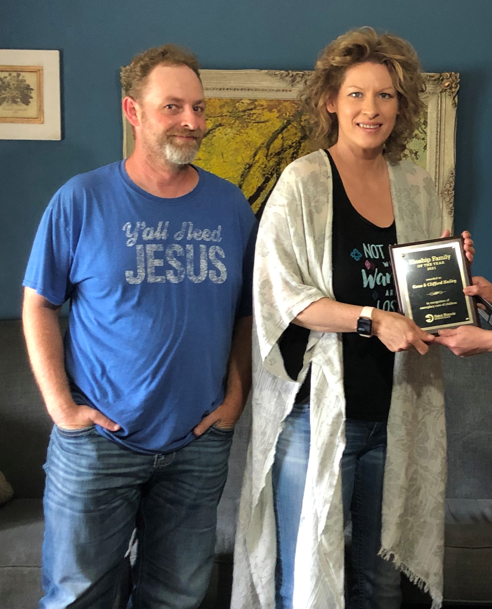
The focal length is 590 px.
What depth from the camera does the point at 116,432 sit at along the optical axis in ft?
4.42

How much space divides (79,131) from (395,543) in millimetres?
1948

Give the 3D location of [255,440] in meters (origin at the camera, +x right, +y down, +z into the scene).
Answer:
(0.02, 0.33, 1.42)

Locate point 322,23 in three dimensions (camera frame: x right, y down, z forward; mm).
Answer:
(311, -1137, 2400)

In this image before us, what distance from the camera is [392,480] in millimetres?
1415

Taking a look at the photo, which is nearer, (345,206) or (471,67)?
(345,206)

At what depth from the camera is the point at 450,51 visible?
2408 mm

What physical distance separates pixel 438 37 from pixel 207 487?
2.00 m

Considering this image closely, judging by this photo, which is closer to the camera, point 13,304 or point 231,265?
point 231,265

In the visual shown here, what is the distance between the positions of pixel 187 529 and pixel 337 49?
4.02 feet

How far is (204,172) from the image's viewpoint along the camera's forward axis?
151 centimetres

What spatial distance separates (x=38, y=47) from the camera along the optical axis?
2.39 metres

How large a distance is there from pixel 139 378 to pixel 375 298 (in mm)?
571

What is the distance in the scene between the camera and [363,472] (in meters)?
1.46

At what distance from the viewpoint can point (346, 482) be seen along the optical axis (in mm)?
1397

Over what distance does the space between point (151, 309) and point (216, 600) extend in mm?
1017

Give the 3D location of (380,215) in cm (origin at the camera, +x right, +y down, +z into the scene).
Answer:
(32, -21, 143)

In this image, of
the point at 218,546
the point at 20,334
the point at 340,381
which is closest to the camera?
the point at 340,381

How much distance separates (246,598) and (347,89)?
1.29 m

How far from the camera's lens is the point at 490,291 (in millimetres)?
1459

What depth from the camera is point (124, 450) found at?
1349 mm

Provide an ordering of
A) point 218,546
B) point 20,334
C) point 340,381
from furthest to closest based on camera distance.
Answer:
1. point 20,334
2. point 218,546
3. point 340,381

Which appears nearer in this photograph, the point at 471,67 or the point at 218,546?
the point at 218,546
